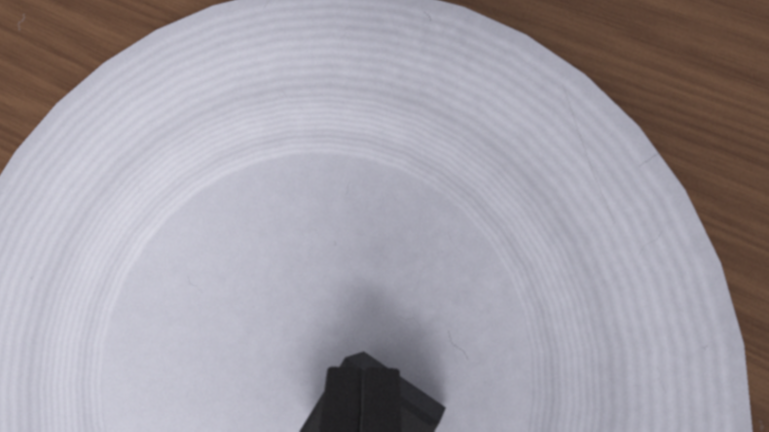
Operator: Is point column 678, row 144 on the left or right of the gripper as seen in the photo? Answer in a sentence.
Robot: To bring the tool in line with point column 678, row 144, nudge it right.
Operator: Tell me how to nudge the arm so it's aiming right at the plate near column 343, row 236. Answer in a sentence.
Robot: For the TCP to aim directly at the plate near column 343, row 236, the required in-plane correction is 0.7 cm to the left and 0.8 cm up.
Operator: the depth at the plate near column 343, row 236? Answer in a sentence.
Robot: The plate near column 343, row 236 is at a depth of 15.7 cm.
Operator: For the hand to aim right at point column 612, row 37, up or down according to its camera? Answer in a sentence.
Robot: Aiming the end effector at point column 612, row 37 requires, in the camera image, a move up.
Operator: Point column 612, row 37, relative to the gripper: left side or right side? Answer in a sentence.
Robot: Relative to my fingers, point column 612, row 37 is on my right.
